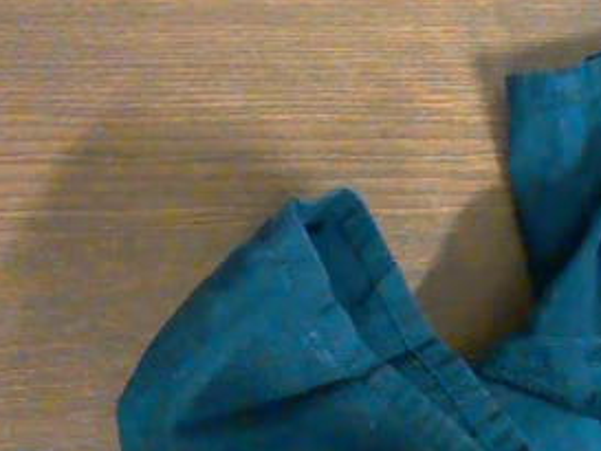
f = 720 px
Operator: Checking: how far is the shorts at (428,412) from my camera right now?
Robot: Looks like 9.7 in.
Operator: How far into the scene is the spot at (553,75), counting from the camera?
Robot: Approximately 12.2 in.
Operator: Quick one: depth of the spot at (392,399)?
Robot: Estimated at 9.7 in.
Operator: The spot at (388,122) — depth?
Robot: Estimated at 12.8 in.
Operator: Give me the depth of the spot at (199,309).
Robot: Maybe 9.2 in.
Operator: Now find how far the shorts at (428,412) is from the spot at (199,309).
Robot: Roughly 3.4 in in a straight line.
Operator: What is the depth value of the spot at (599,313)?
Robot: Depth: 10.9 in.
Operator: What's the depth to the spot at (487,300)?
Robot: Close to 12.2 in.
